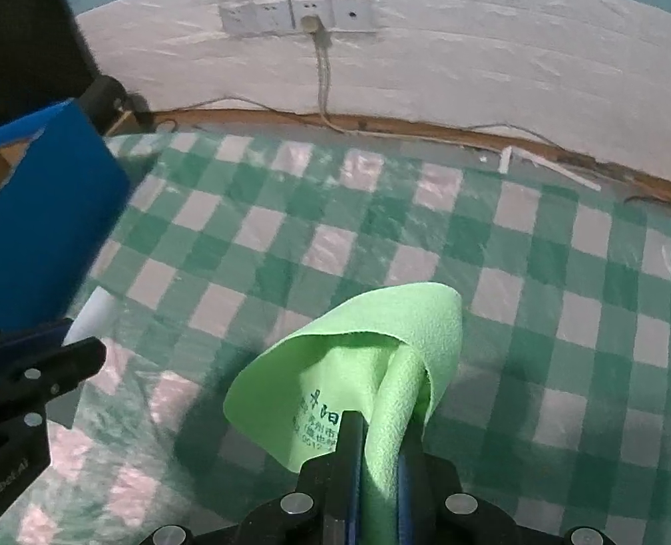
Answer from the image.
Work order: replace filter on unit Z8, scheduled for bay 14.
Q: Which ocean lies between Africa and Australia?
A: The Indian Ocean lies between Africa and Australia.
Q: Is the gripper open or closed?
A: Closed on something
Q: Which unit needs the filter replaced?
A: Z8
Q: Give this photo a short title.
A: Robot gripper holding a green cloth
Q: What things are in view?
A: A light green cloth with printed writing, a checked table covering, black gripper parts, a blue box, and a wall with sockets and a plugged-in cable.
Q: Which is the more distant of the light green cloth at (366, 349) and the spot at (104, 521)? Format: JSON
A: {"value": "spot at (104, 521)"}
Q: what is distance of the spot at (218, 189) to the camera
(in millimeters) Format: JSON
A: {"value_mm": 329}
